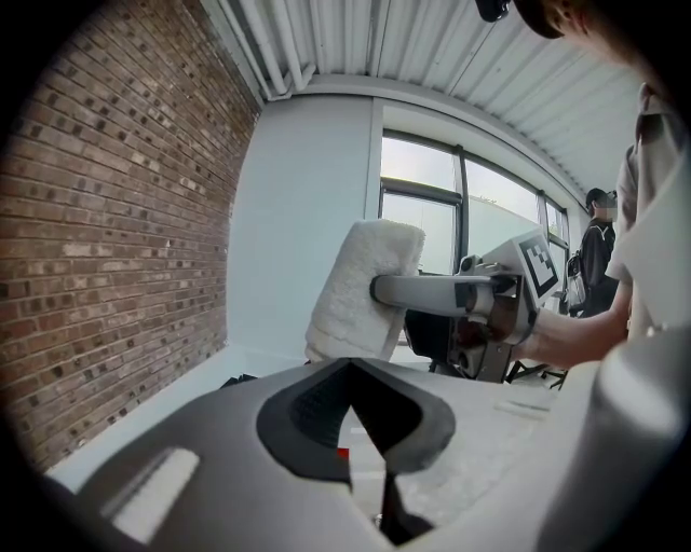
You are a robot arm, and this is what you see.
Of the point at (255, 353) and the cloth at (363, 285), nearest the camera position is the cloth at (363, 285).
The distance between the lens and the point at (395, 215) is 141 centimetres.
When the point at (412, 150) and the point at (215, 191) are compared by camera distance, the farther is the point at (412, 150).
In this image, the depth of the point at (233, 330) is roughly 117 centimetres.
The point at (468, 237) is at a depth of 138 centimetres.
